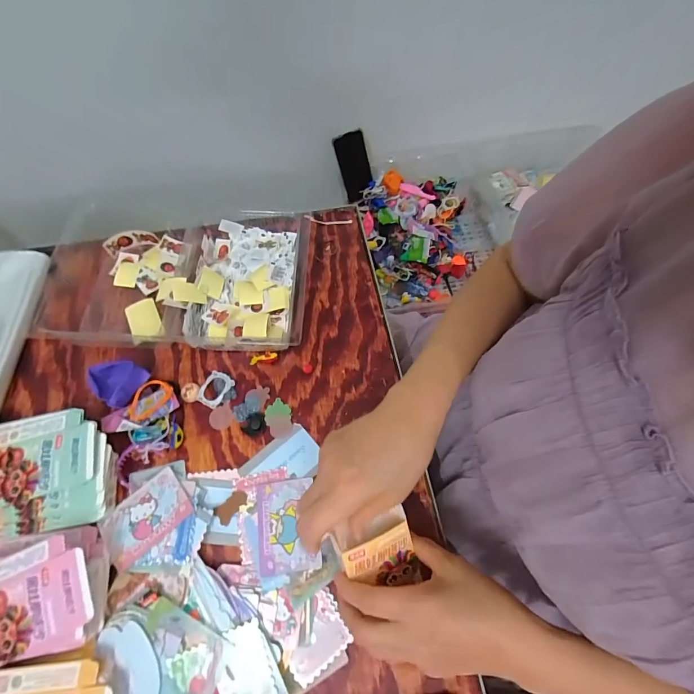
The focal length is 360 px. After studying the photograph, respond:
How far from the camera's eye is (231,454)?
16.63 inches

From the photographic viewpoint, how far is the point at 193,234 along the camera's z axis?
0.54 metres

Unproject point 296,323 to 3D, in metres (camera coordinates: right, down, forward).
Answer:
(-0.069, -0.033, 0.497)

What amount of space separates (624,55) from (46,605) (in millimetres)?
1282

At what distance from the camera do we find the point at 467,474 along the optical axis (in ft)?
1.31

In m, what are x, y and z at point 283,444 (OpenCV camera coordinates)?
(-0.075, 0.115, 0.427)

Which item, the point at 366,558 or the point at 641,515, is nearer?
the point at 641,515

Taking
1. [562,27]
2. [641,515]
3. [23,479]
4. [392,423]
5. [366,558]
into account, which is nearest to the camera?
[641,515]

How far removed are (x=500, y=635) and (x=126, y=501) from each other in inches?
15.01

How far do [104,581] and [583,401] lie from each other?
0.45m

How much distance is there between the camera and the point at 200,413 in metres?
0.45

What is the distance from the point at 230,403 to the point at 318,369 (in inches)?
4.54

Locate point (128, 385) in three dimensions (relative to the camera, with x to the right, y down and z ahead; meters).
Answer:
(-0.262, 0.046, 0.434)

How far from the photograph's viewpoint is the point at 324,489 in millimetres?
271

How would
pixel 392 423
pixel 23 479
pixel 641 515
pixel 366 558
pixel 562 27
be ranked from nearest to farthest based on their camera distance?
pixel 641 515 < pixel 392 423 < pixel 366 558 < pixel 23 479 < pixel 562 27

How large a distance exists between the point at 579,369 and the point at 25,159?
3.437 feet

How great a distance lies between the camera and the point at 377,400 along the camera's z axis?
453 mm

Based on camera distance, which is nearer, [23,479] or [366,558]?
[366,558]

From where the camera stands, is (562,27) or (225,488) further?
(562,27)

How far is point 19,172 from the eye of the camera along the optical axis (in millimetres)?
781

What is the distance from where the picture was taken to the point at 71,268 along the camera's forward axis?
52.8cm

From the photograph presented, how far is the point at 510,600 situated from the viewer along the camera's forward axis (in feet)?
0.94

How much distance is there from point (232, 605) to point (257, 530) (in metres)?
0.07
